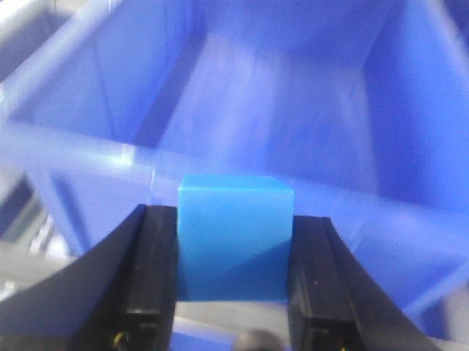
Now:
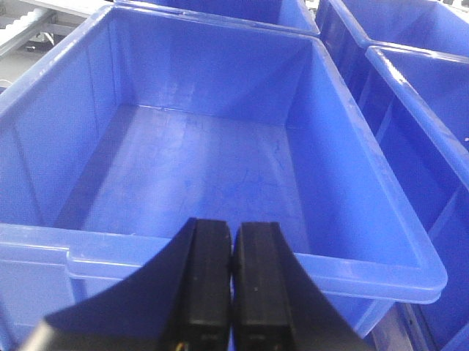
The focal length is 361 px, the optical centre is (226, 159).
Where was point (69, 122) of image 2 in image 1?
[144, 49]
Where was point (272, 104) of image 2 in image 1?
[351, 43]
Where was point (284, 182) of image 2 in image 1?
[357, 128]
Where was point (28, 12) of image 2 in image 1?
out of view
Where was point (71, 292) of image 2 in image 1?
hidden
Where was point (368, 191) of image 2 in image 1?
[465, 142]
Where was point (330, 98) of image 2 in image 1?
[426, 36]
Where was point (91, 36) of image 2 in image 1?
out of view
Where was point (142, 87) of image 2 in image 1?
[212, 18]
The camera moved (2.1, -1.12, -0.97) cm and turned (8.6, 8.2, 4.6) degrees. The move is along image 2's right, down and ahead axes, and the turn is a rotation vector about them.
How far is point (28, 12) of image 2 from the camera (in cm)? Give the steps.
Match in image 1: out of view, so can't triangulate
Depth ~ 97.9 cm
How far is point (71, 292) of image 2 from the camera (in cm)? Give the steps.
Match in image 1: hidden, so can't triangulate
Depth ~ 24.4 cm
